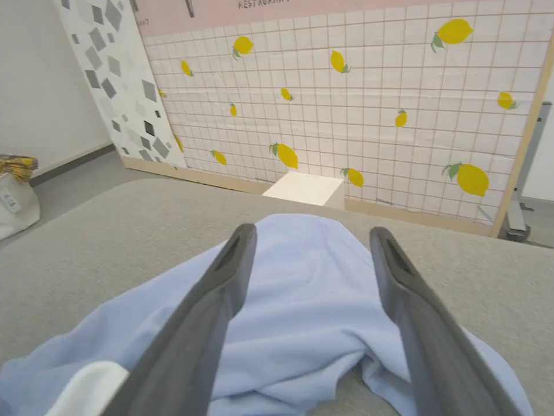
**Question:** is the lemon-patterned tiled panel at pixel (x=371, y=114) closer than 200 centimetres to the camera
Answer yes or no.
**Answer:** Yes

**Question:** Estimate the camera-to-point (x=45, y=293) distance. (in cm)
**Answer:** 36.9 centimetres

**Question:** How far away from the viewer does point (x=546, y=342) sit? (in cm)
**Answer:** 21.3 centimetres

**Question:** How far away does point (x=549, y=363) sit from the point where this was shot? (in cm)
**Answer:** 19.9 centimetres

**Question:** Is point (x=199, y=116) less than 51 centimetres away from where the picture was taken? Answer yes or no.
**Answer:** No

